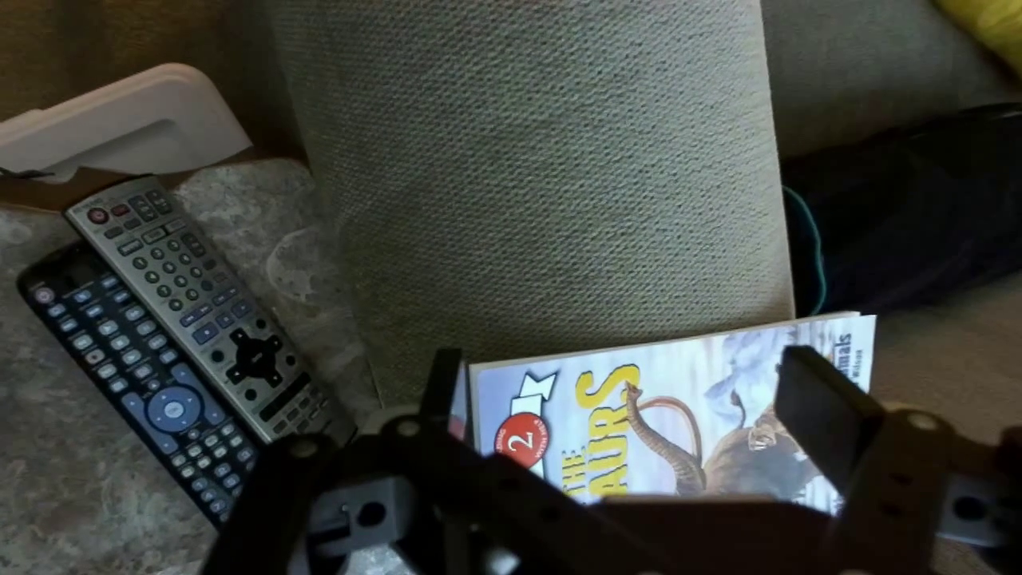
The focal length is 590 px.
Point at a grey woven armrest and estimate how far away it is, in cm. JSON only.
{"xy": [543, 176], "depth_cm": 24.9}
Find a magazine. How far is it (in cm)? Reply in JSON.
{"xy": [679, 407], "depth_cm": 28.5}
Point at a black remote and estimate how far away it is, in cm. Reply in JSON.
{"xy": [144, 375], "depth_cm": 30.2}
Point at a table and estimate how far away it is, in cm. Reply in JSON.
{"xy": [73, 471], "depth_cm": 33.4}
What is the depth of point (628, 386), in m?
0.272
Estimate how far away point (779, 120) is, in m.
0.588
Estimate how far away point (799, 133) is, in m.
0.597
